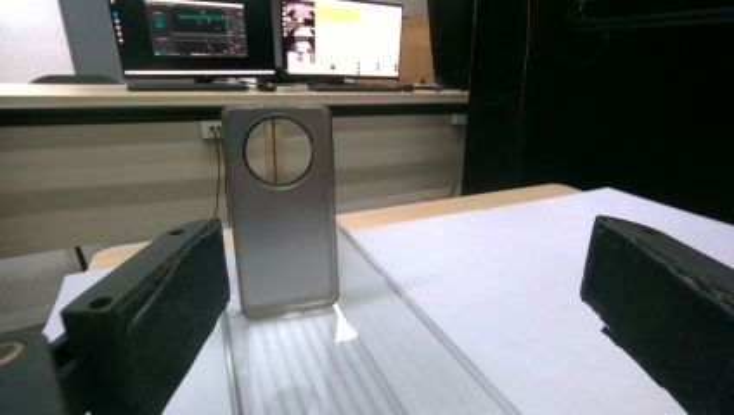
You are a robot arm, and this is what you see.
Range to the round cutout seen at (279, 151)? Use a full sentence.
The distance from the camera to the round cutout seen at (279, 151) is 1.52 meters.
depth from camera for the spot at pixel (32, 229)
Use a full sentence.
The range from the camera to the spot at pixel (32, 229) is 1.19 meters.
depth from camera for the spot at pixel (238, 346)
Use a full sentence.
The spot at pixel (238, 346) lies at roughly 0.27 meters from the camera.
Distance from camera: which is greater, the spot at pixel (73, 33) or the spot at pixel (215, 192)? Use a full sentence.
Of the pair the spot at pixel (73, 33) and the spot at pixel (215, 192), the one farther out is the spot at pixel (73, 33).
For my depth test, please say which of the spot at pixel (497, 353) and the spot at pixel (45, 180) is the farther object. Use a full sentence.
Comparing how far the spot at pixel (497, 353) and the spot at pixel (45, 180) are from the camera, the farther is the spot at pixel (45, 180).
